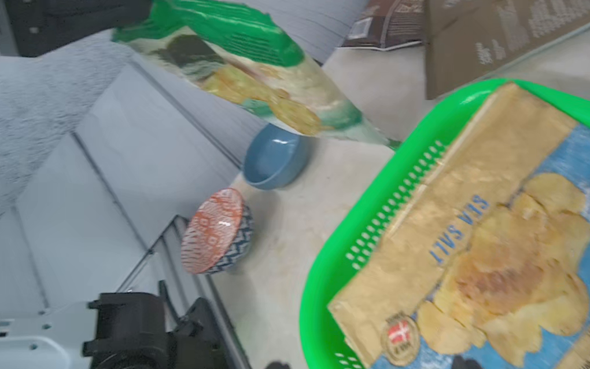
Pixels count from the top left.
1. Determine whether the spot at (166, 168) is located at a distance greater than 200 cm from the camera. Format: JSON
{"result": false}
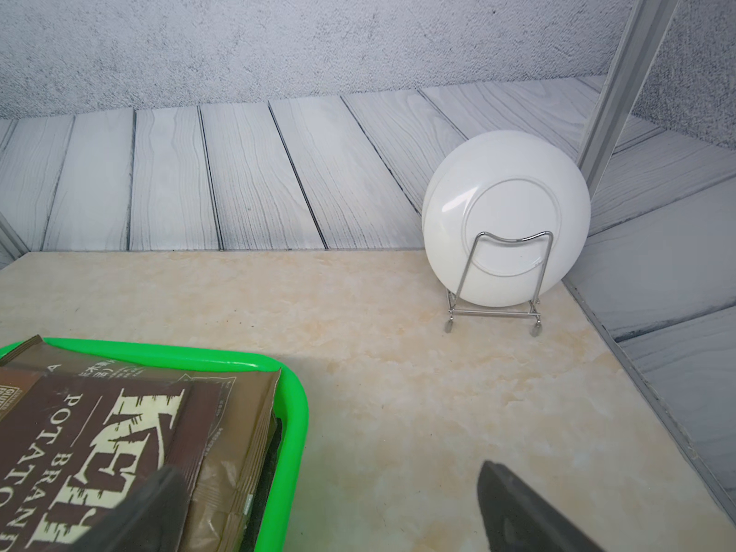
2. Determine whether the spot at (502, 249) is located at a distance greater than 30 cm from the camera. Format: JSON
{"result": true}
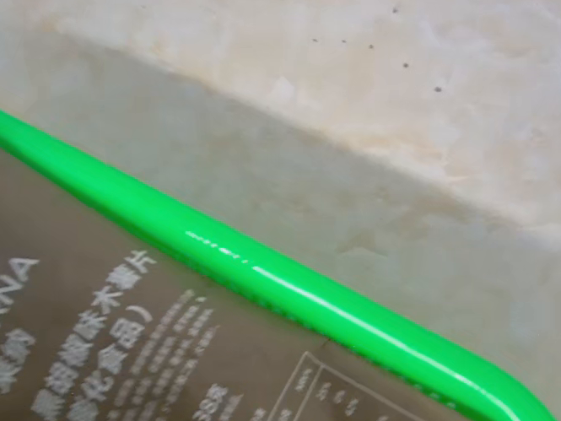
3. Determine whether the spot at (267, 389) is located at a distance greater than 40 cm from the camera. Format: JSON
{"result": false}
